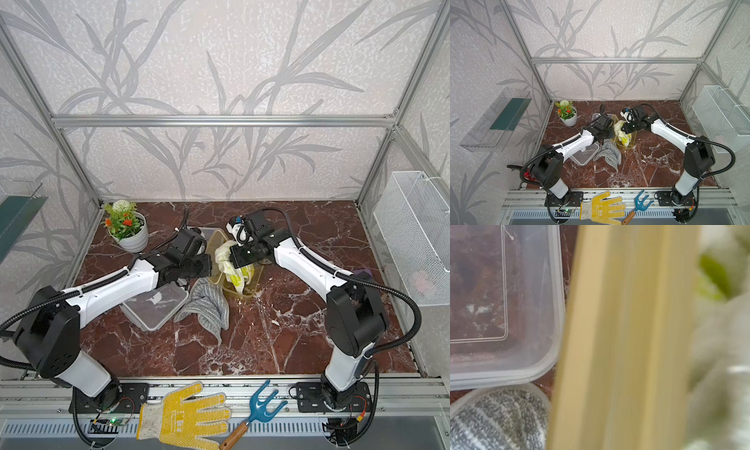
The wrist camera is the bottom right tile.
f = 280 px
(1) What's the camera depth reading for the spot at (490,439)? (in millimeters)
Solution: 164
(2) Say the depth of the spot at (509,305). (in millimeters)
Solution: 200
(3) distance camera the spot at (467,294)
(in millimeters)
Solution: 185
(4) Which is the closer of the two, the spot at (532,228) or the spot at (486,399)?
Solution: spot at (486,399)
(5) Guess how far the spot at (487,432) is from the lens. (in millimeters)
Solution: 164
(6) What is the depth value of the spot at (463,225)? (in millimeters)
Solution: 183
